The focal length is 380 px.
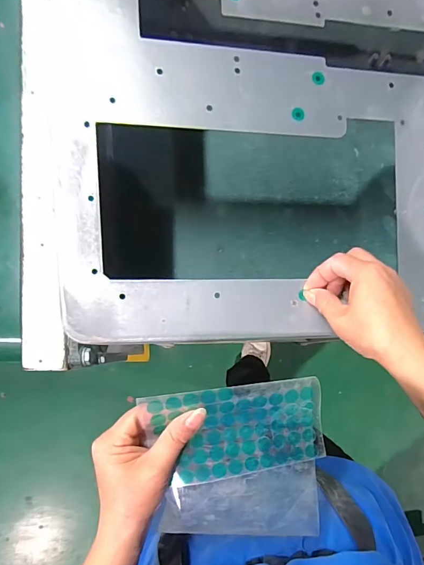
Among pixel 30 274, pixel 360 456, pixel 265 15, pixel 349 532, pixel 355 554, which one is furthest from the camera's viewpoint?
pixel 360 456

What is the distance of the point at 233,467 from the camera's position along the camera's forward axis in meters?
0.27

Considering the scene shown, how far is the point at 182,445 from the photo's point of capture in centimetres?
26.4

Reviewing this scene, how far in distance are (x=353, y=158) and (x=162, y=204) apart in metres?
0.25

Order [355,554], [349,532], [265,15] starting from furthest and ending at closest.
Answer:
[265,15] > [349,532] > [355,554]

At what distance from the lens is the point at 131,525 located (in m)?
0.25

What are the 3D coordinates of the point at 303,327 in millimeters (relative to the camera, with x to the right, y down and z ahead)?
(85, 43, 336)

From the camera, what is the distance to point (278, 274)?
1.555 ft

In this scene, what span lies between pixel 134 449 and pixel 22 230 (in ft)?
1.01

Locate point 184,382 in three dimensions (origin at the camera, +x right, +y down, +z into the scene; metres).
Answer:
(-0.085, 0.323, 1.172)

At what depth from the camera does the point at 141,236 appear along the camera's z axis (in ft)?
1.55

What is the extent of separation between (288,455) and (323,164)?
375mm

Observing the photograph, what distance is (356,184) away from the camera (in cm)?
50.8

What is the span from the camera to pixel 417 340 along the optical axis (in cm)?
26.0

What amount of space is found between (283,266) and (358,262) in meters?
0.19

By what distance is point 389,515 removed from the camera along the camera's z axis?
35.4 centimetres

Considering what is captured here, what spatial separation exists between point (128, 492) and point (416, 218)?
350 millimetres

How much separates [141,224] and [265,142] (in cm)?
18.4

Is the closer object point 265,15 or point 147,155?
point 265,15

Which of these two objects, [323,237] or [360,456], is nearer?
[323,237]

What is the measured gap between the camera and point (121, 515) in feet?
0.81

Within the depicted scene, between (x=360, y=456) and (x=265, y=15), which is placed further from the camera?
(x=360, y=456)

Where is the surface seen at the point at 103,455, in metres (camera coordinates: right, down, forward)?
(-0.077, 0.124, 0.258)
